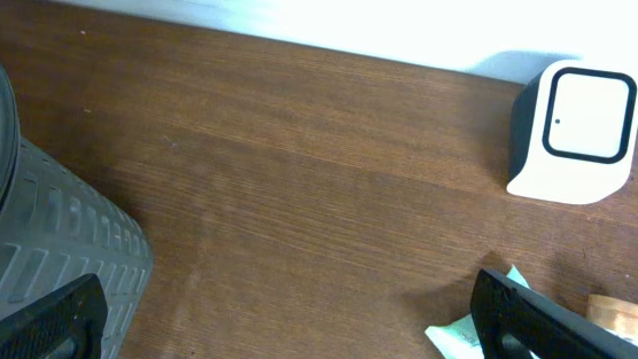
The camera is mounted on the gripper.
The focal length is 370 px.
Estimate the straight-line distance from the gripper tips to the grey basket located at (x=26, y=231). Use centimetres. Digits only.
15.7
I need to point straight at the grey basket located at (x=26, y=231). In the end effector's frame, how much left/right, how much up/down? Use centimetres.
13.0 to the left, 3.9 down
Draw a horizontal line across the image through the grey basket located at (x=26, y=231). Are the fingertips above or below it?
below
